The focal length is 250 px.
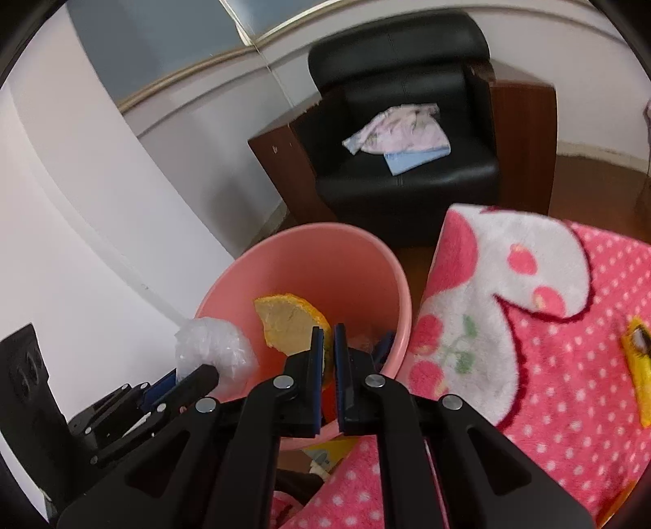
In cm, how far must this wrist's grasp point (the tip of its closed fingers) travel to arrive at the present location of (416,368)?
7.3

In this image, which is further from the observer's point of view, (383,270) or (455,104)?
(455,104)

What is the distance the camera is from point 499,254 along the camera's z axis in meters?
0.181

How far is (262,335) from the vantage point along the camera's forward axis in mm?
310

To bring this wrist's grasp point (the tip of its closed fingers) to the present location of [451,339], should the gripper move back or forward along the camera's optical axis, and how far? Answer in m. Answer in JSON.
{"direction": "forward", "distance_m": 0.031}

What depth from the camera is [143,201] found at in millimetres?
571

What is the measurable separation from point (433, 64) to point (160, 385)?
1.202 meters

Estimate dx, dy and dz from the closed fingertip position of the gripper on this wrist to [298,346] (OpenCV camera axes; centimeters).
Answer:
(-1.8, 1.1, 1.5)

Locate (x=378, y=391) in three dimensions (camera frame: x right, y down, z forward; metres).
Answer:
(0.017, 0.040, 0.073)

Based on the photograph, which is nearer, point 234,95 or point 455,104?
point 455,104

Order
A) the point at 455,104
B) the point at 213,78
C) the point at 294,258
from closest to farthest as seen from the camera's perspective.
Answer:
the point at 294,258, the point at 455,104, the point at 213,78

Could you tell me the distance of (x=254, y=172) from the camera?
1188 mm

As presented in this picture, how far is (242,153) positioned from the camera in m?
1.103

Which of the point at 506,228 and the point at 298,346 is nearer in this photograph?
the point at 298,346

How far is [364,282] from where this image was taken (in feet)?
0.804

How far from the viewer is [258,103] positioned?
1109 mm

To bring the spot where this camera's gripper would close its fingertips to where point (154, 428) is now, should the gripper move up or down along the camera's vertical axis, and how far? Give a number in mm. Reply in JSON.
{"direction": "down", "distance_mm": 48}

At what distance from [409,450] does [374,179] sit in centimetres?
66.5

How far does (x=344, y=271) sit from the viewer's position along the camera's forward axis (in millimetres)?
264

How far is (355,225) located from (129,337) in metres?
0.868

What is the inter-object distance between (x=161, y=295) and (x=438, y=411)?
0.837m

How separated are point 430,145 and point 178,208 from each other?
77.1cm

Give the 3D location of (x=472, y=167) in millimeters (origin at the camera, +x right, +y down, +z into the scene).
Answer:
(361, -250, 508)

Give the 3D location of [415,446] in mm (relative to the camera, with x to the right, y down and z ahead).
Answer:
(22, 45, 48)

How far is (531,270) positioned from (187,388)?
0.885 ft

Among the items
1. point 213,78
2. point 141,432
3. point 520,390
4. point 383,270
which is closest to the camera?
point 141,432

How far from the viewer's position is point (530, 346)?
12.9cm
